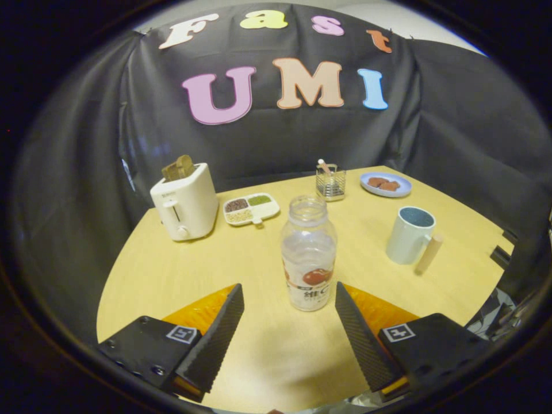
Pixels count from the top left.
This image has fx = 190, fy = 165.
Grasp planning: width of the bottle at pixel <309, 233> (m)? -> ~0.057 meters
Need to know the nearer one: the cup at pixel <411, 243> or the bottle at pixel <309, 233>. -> The bottle
